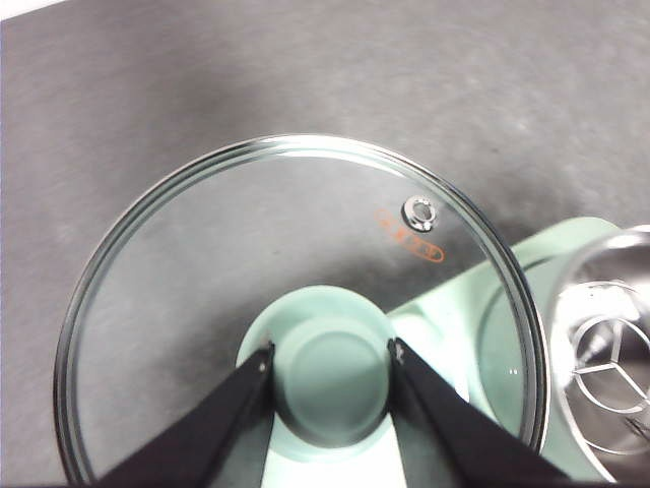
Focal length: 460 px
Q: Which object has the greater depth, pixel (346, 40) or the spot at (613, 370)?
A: pixel (346, 40)
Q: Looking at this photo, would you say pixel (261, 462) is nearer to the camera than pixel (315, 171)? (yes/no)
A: yes
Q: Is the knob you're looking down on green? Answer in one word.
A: Yes
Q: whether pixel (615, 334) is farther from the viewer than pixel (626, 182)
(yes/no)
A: no
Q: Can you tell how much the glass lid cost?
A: No, I can't tell its price from the photo.
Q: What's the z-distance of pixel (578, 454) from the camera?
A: 23.9 cm
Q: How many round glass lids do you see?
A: There is one round glass lid.
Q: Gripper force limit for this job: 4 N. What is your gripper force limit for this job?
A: 4 N
